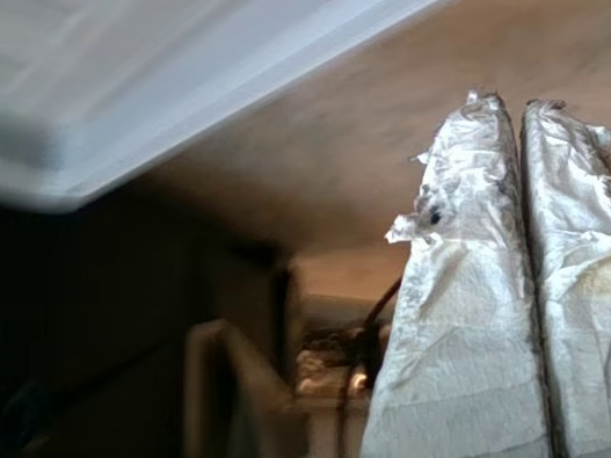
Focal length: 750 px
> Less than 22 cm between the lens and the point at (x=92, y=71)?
no
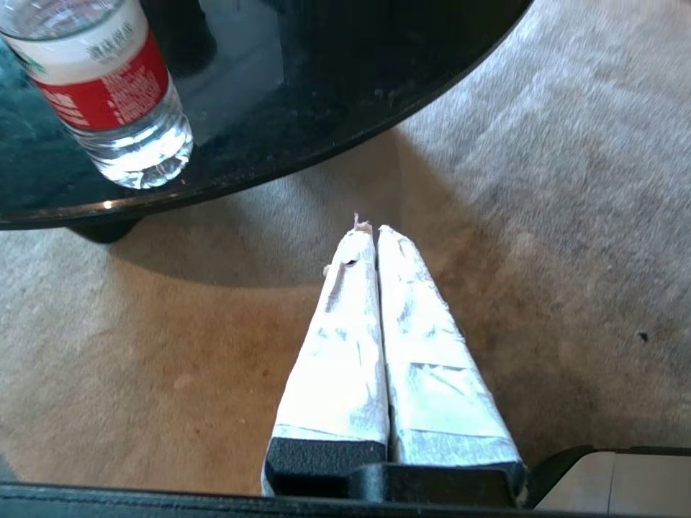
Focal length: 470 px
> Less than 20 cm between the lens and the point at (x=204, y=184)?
no
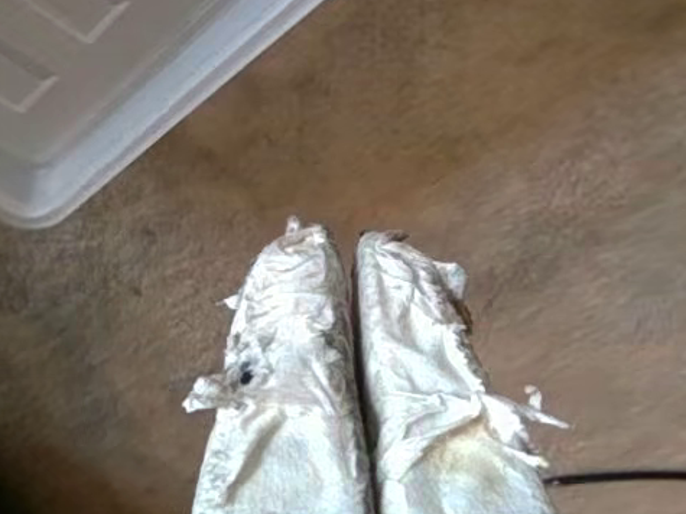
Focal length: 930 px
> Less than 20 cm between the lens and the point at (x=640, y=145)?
no
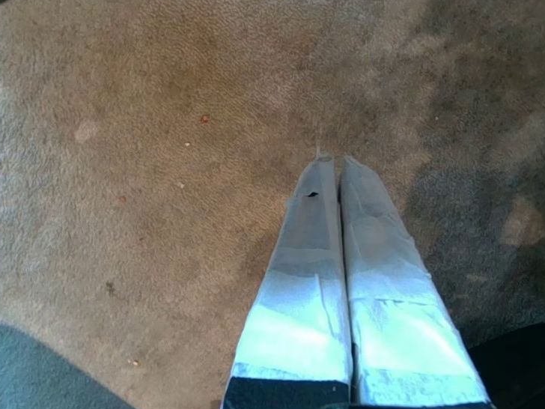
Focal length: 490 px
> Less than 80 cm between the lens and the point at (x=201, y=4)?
yes
